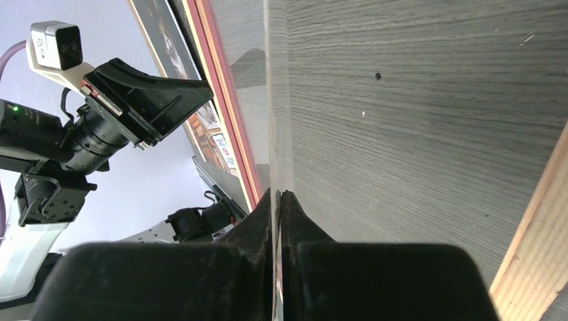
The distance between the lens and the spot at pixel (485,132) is 0.115 metres.
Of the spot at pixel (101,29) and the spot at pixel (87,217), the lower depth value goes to the spot at pixel (101,29).
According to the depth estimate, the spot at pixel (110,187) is 0.845 metres from the camera.
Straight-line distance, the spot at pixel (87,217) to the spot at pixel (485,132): 0.997 metres.
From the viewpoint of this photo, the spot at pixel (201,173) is 0.898 metres away.
